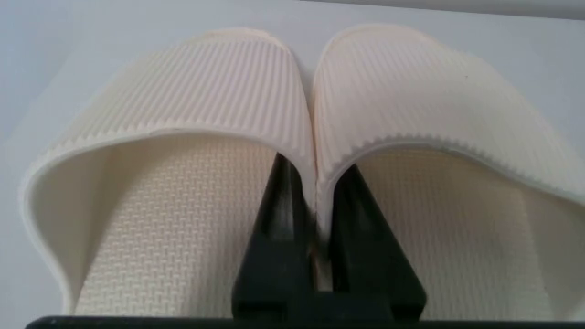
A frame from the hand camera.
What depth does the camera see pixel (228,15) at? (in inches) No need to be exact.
7

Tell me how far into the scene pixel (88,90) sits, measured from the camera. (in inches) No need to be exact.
8

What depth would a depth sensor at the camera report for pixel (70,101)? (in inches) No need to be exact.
8

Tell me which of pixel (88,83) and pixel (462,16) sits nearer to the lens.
pixel (462,16)

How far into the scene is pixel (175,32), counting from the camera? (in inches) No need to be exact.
7

